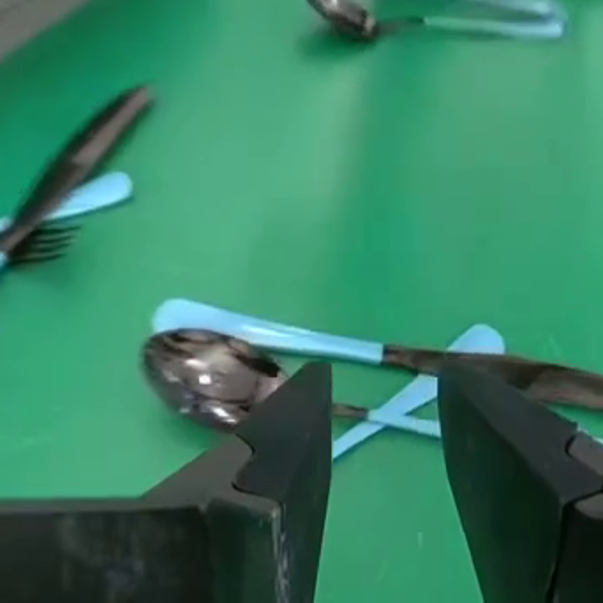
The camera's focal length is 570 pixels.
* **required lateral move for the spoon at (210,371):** Left.
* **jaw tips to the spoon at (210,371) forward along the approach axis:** 9.8 centimetres.
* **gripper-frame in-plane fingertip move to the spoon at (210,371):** 5.9 centimetres to the left and 4.8 centimetres down.
